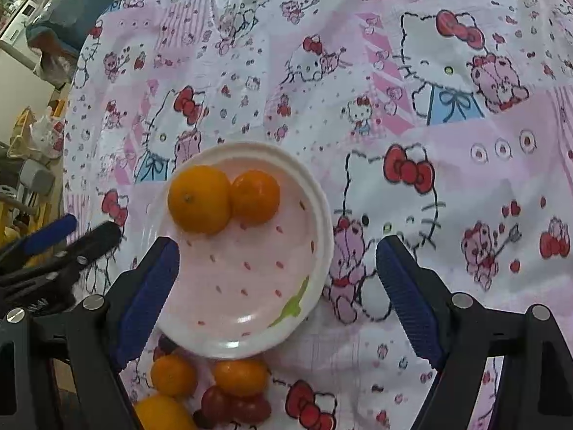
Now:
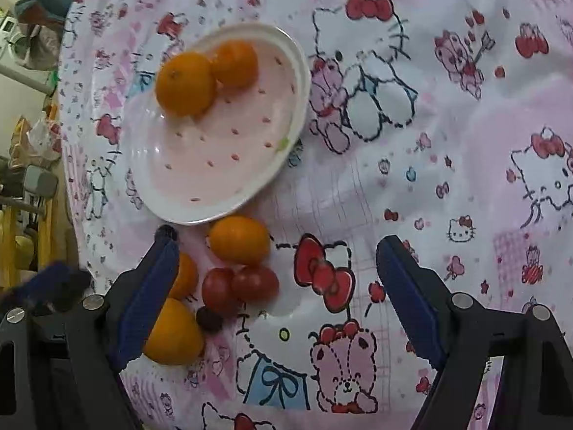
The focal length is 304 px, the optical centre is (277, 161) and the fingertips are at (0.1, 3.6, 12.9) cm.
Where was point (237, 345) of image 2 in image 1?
out of view
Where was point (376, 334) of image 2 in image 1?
out of view
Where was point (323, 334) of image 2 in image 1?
out of view
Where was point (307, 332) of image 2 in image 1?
out of view
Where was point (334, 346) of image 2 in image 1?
out of view
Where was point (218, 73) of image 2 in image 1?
[236, 201]
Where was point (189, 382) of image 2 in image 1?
out of view
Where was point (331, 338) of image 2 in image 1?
out of view
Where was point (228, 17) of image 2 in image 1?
[253, 122]
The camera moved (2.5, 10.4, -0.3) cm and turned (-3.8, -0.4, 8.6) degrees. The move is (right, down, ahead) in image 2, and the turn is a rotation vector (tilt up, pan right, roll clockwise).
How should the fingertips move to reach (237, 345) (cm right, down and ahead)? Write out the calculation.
Match in image 1: out of view, so can't triangulate
Estimated depth ≈ 19.6 cm
Right of the camera ≈ -3.0 cm
Down from the camera ≈ 13.8 cm
From the fingertips = (right, down, depth) - fingertips = (-3.0, 13.8, 19.6) - (0.1, 3.6, 12.9) = (-3.1, 10.2, 6.7) cm
Would the fingertips close on that exact spot? no
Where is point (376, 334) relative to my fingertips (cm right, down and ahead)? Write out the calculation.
Match in image 1: out of view, so can't triangulate
Estimated depth ≈ 15.0 cm
Right of the camera ≈ 5.8 cm
Down from the camera ≈ 10.1 cm
From the fingertips = (right, down, depth) - fingertips = (5.8, 10.1, 15.0) - (0.1, 3.6, 12.9) = (5.7, 6.5, 2.1) cm
Would the fingertips close on that exact spot? no
